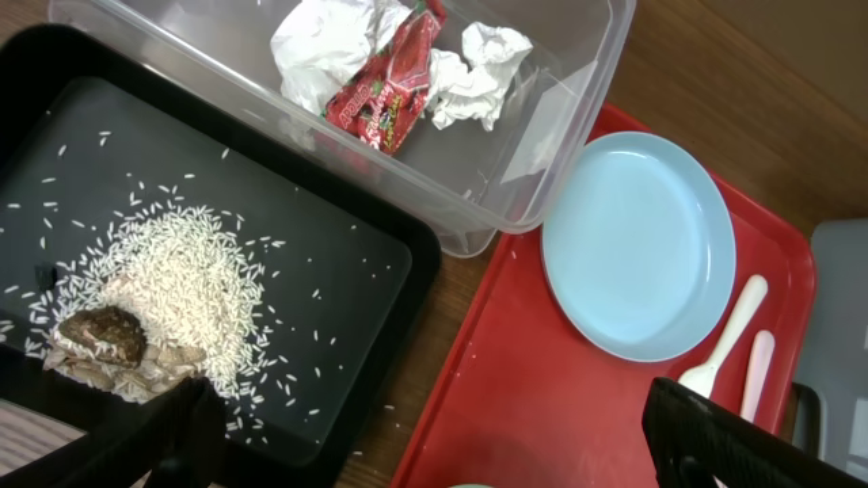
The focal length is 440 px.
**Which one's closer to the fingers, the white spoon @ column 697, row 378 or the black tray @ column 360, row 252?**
The black tray

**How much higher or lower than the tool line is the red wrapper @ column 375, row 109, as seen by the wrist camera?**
Up: 24mm

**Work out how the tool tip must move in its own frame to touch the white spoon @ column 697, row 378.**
Right: 217mm, down: 186mm and forward: 205mm

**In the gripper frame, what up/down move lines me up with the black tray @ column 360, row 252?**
Down: 68mm

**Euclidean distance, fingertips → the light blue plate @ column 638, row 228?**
328mm

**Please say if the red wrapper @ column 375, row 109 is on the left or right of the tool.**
Left

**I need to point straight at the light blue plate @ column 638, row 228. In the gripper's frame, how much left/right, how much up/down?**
Right: 171mm and down: 78mm

